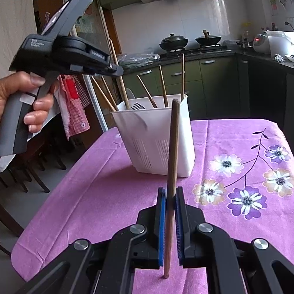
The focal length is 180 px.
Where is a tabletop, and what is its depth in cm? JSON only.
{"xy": [99, 192], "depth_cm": 38.3}
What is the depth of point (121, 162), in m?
0.461
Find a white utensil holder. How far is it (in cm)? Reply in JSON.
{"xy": [154, 139], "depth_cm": 32.9}
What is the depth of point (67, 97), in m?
1.155
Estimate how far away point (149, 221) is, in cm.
9.0
